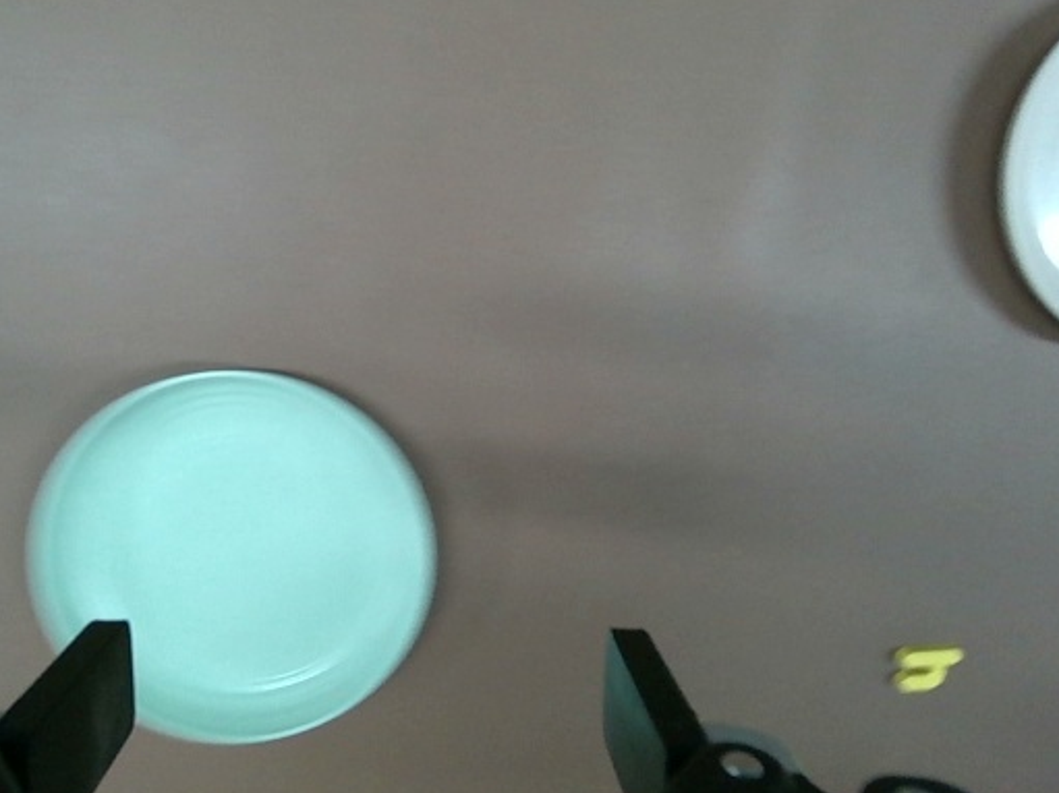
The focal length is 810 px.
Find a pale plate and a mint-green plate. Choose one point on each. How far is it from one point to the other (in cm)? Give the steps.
Pale plate: pixel (1039, 199), depth ≈ 42.1 cm
Mint-green plate: pixel (237, 514), depth ≈ 42.8 cm
Difference in the image plane ≈ 45.7 cm
Depth difference = 42.8 - 42.1 = 0.7 cm
Distance = √(difference in the image plane² + depth difference²) = √(45.7² + 0.7²) = 45.7 cm
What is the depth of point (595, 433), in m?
0.438
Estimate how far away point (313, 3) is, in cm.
39.8
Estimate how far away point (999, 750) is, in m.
0.482
